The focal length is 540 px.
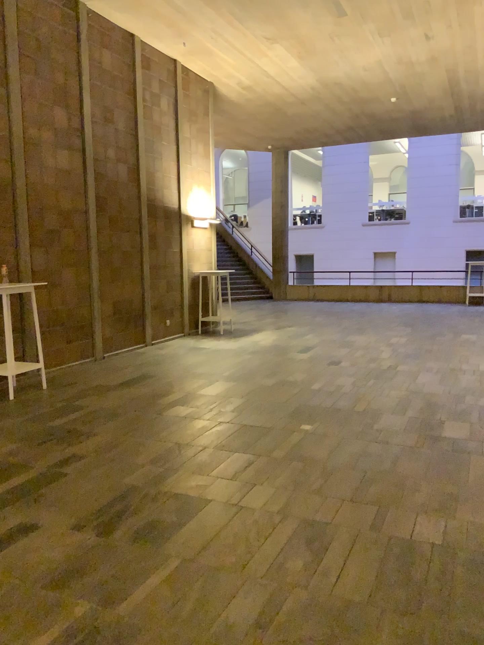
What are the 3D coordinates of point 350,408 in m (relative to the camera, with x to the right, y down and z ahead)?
(0.99, 0.84, 4.85)

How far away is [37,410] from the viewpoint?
4.93 metres

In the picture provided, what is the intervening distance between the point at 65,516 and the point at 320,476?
157cm

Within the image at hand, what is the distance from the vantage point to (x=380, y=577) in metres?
2.39

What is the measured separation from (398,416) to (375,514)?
175 centimetres

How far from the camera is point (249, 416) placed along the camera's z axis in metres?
4.76

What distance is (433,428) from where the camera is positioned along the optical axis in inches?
168

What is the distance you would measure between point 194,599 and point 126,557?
1.61 feet

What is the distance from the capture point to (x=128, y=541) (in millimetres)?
2719

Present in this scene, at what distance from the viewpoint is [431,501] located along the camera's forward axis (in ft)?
10.2

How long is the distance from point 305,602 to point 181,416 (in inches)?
107

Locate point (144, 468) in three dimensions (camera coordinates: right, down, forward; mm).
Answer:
(-661, 1041, 3641)

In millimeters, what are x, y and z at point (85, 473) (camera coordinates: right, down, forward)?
(-1035, 1055, 3572)

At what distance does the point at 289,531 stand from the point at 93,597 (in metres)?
1.03

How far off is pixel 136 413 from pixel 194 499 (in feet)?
6.00

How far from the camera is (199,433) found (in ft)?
14.2

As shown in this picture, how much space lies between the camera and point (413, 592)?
2281 mm

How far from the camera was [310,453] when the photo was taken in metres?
3.86
